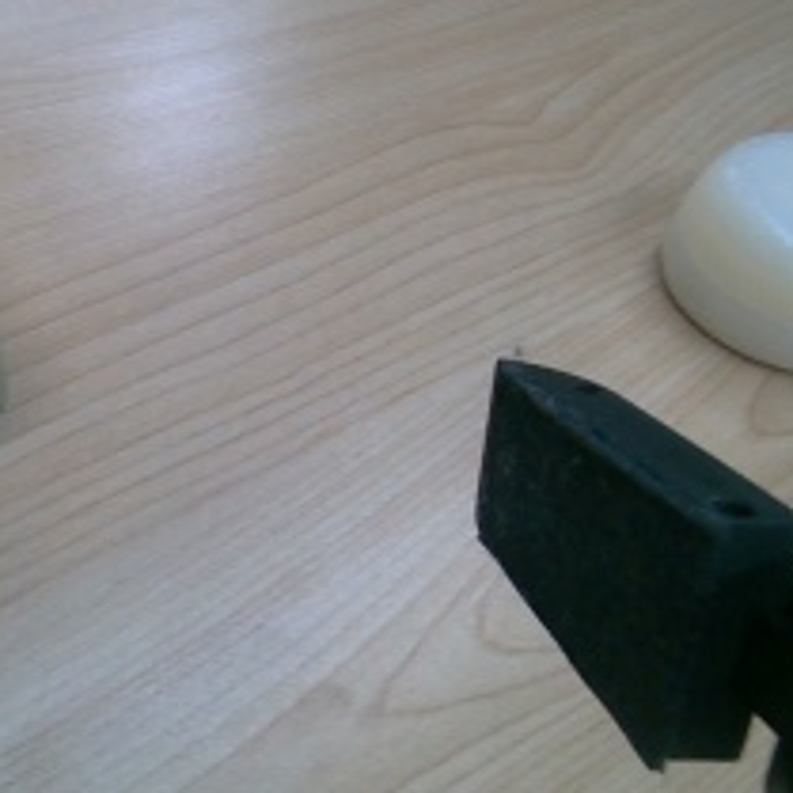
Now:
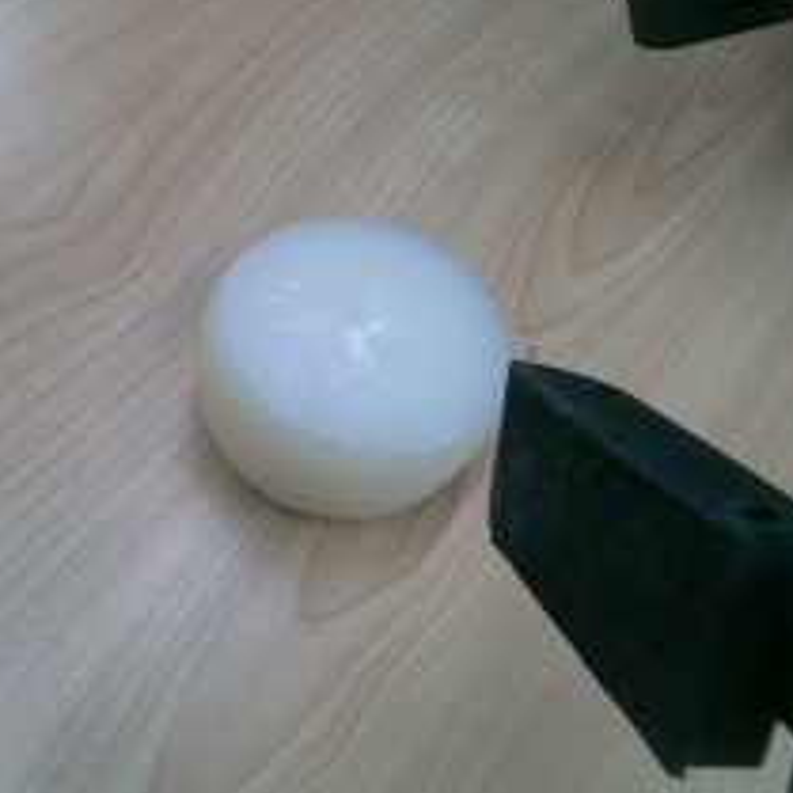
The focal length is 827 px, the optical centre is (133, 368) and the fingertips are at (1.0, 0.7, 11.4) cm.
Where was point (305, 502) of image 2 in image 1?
[759, 349]
